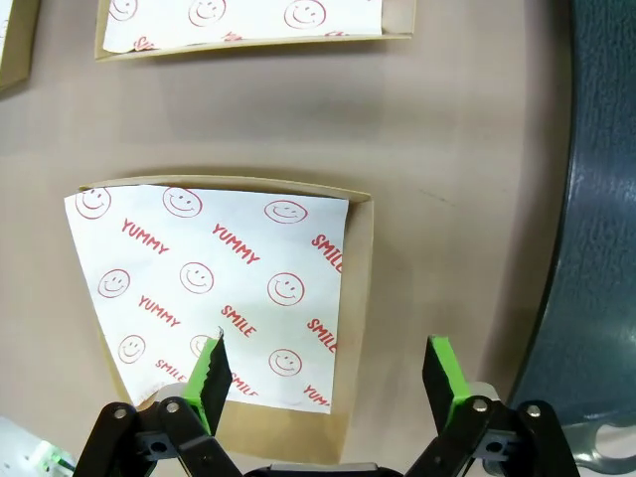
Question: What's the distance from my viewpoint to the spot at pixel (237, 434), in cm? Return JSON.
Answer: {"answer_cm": 18.3}

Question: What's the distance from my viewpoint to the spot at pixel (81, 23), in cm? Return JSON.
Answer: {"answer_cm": 13.7}

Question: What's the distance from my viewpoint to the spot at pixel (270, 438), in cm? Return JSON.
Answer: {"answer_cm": 18.1}

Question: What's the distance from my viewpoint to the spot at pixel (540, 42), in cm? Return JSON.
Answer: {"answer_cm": 12.4}

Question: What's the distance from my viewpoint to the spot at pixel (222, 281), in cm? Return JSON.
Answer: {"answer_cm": 16.9}

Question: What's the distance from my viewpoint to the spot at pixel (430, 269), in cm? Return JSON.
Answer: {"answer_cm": 16.1}

